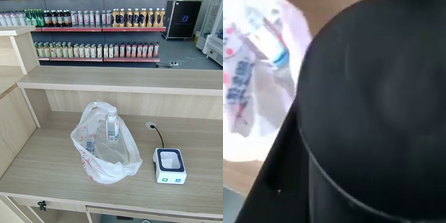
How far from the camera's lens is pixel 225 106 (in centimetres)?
63.1

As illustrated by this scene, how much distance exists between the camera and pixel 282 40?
0.56 metres

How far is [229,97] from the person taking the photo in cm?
65.8

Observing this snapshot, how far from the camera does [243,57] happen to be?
27.76 inches

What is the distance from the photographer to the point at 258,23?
0.54 metres

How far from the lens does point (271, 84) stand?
65.7cm

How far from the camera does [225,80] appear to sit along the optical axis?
2.210 feet

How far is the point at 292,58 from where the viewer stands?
572mm
